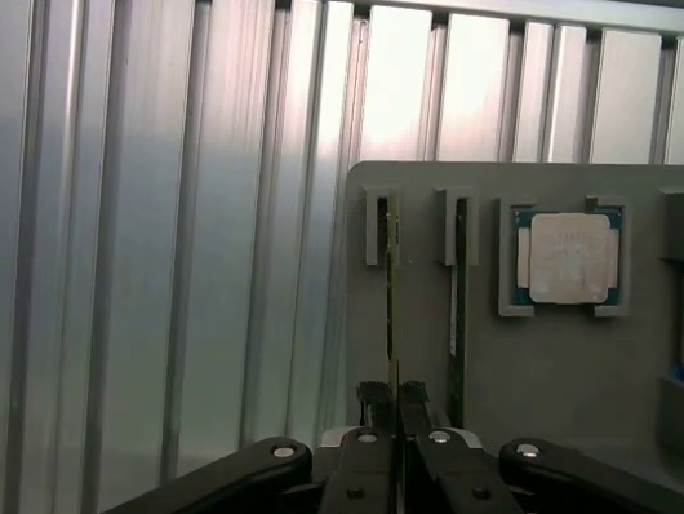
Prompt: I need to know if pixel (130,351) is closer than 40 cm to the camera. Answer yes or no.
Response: Yes.

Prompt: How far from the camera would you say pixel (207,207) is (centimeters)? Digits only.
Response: 25.9

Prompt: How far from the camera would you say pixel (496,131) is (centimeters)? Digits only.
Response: 25.3

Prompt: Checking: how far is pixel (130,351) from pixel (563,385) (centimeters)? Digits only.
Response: 21.9

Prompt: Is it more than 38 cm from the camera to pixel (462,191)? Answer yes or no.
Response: No.

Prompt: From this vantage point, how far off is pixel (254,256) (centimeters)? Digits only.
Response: 26.0

